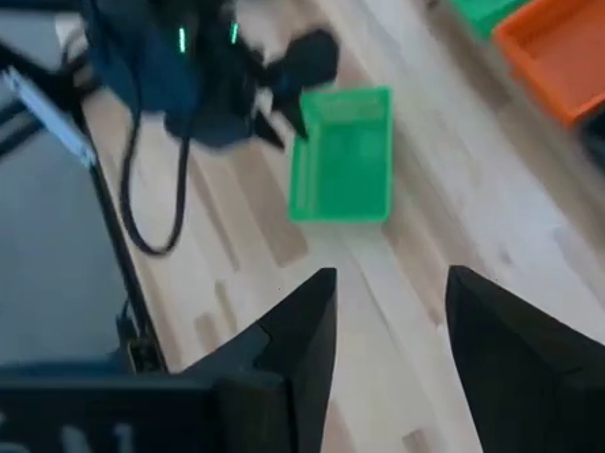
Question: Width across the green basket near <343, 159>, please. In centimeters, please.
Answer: 11.7 cm

